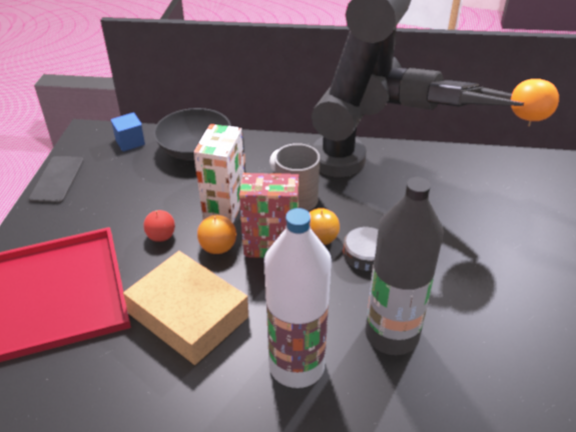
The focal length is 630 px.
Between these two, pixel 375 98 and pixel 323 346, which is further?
pixel 375 98

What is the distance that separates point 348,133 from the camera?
1.260m

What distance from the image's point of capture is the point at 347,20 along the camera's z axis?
111.0 centimetres

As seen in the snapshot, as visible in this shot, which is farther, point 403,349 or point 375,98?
point 375,98

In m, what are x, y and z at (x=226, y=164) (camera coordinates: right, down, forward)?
(-0.111, -0.093, 1.130)

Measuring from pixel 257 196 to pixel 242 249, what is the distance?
0.153 m

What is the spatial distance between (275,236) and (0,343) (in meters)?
0.500

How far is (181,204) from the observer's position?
1.272 meters

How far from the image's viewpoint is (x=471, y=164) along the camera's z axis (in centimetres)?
136.6

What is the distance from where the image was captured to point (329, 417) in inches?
36.06

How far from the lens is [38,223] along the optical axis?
1.233 meters

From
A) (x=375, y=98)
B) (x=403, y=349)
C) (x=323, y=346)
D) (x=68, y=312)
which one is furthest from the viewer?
(x=375, y=98)

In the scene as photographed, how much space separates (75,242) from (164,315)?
30.8cm

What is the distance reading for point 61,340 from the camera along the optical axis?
1000mm

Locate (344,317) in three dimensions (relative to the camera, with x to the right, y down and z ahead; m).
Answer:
(0.094, 0.170, 1.055)

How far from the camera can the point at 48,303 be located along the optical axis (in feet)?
3.518

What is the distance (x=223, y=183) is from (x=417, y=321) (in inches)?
17.15
